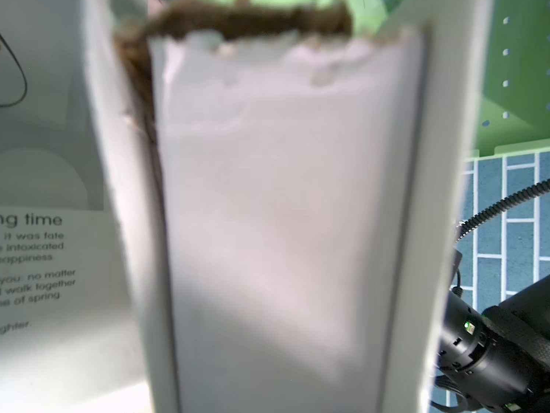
I'd like the distance from the camera to the spot at (x=547, y=114). (in centimetres) Digits only.
24.0

Distance between the spot at (x=45, y=20) and the spot at (x=448, y=355) please
(in centimetres) Digits only.
30.3

Camera distance of the spot at (x=536, y=268)? (in centimetres) Digits only.
45.6

How far into the scene is the spot at (x=465, y=205), counting from the camera? (in centimetres) Digits only.
52.4

Which is the more faraway one, the spot at (x=494, y=334) or the spot at (x=45, y=20)?
spot at (x=494, y=334)

What depth would a depth sensor at the camera report for the spot at (x=448, y=355)? (in centimetres) Digits only.
17.7

